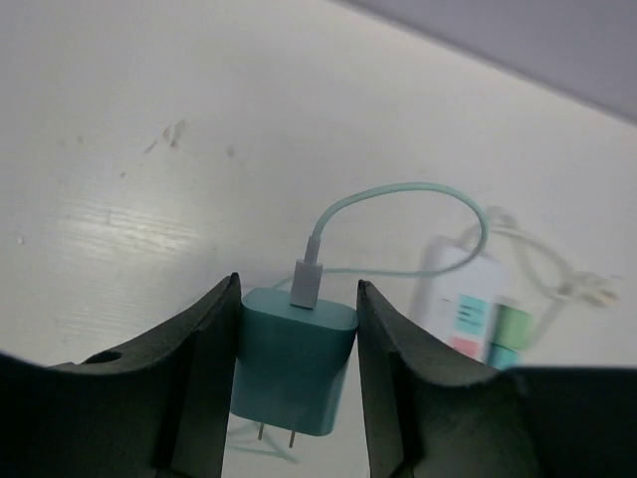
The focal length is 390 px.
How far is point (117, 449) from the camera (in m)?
0.060
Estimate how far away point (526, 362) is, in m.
0.430
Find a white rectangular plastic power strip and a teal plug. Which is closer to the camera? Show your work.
White rectangular plastic power strip: pixel (454, 308), depth: about 40.2 cm
Teal plug: pixel (295, 349), depth: about 13.1 cm
Comparison: 13.1 < 40.2
Closer to the camera: teal plug
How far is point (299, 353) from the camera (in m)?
0.131
